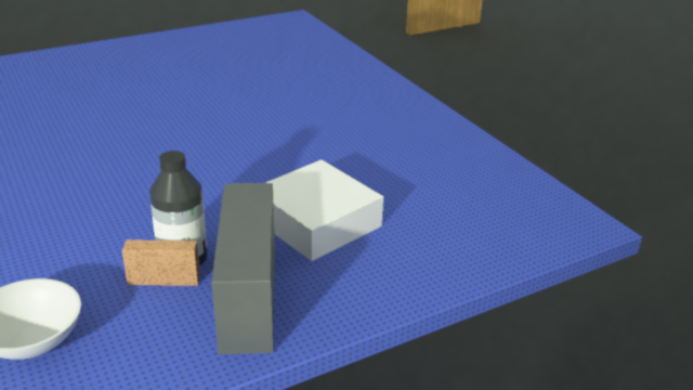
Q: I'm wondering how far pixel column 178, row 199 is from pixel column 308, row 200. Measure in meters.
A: about 0.18 m
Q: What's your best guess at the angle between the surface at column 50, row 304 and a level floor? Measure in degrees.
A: about 48°
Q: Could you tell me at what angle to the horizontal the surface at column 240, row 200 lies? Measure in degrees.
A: about 0°
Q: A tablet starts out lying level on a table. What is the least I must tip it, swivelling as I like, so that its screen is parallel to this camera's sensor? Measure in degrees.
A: about 58°
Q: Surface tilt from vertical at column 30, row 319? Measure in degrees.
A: about 50°
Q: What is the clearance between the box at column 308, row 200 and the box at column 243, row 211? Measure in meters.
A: about 0.02 m
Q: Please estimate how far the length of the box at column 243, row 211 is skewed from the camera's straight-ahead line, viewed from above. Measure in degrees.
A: about 5°
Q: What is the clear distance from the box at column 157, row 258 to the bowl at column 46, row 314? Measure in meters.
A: about 0.07 m
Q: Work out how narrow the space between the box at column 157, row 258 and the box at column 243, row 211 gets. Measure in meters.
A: about 0.03 m
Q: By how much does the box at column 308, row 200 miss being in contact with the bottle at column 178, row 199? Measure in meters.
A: about 0.09 m
